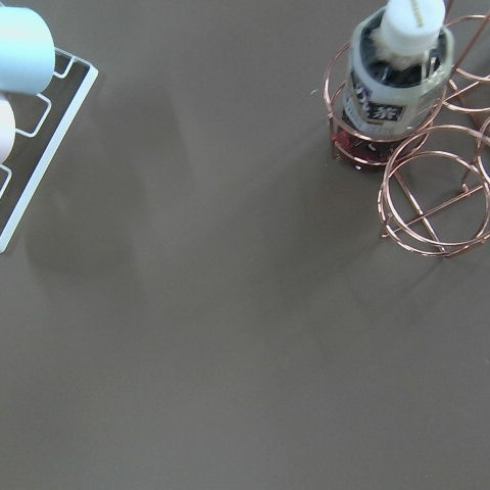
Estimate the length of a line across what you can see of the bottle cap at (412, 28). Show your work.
True span ≈ 3.1 cm
Edges: (380, 28), (440, 28)
Span in the image = 440 - 380 = 60 px
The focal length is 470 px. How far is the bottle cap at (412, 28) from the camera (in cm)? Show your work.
Distance = focal length · true span / span in the image = 470 · 3.1 / 60 = 24.3 cm
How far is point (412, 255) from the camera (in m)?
0.436
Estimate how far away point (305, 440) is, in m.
0.428
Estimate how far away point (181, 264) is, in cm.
47.3
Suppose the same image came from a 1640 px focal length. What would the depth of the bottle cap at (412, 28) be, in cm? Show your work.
Distance = focal length · true span / span in the image = 1640 · 3.1 / 60 = 84.7 cm
